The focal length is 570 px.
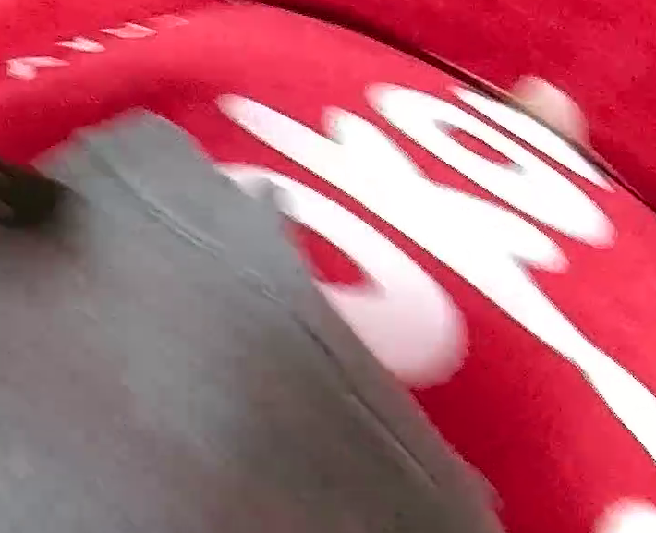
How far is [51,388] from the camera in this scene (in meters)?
0.125

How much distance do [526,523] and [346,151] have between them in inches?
6.65

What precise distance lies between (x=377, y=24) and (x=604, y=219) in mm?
200

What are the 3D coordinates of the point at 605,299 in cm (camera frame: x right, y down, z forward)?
(11.5, 0.7, 21.5)

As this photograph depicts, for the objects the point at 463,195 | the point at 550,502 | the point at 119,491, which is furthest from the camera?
the point at 463,195

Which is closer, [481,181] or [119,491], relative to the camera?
[119,491]

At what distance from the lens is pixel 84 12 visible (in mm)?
395

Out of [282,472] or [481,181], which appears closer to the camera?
[282,472]

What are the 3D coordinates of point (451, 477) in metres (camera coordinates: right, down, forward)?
(0.032, 0.050, 0.133)

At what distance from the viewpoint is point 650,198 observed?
30.2 cm

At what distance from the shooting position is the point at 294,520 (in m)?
0.117

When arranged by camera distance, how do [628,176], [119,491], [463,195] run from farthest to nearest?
[628,176], [463,195], [119,491]

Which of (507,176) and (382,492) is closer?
(382,492)

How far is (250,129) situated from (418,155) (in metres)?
0.076

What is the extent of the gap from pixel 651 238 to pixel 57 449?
11.31 inches

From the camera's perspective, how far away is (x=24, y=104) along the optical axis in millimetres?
262

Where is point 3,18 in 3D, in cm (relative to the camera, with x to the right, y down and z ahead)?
(-23.6, -21.7, 37.3)

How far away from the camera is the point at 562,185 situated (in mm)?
278

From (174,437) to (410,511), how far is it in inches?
2.33

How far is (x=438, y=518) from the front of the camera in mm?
125

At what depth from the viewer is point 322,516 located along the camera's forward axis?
0.393ft

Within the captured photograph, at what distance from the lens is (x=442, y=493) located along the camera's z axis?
13.0 cm

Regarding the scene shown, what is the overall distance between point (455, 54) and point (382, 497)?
30.1 centimetres
